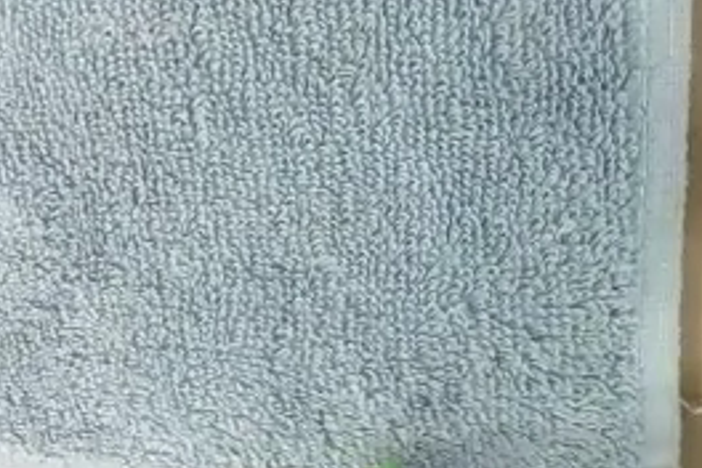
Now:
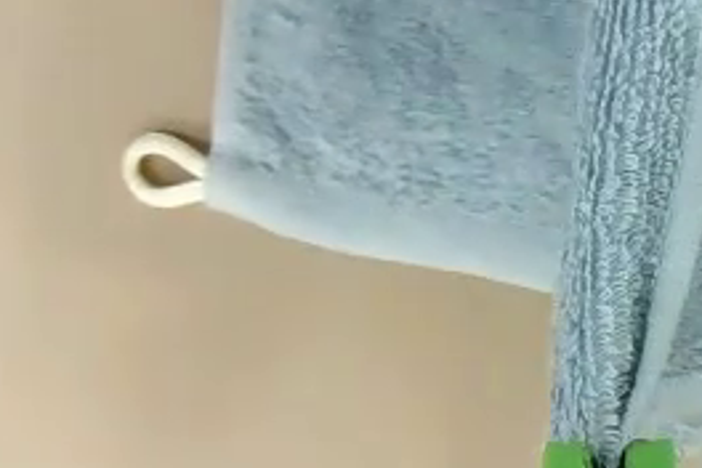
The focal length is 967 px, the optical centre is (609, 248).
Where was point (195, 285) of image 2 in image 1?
out of view
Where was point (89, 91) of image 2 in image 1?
out of view
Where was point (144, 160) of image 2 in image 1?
out of view
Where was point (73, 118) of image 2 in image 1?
out of view
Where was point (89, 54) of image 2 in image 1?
out of view
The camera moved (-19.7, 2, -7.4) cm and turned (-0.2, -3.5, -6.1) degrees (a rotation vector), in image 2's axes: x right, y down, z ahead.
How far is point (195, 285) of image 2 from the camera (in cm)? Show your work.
In image 1: out of view, so can't triangulate
Depth ≈ 27.1 cm
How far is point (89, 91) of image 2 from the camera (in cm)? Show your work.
In image 1: out of view, so can't triangulate
Depth ≈ 25.3 cm
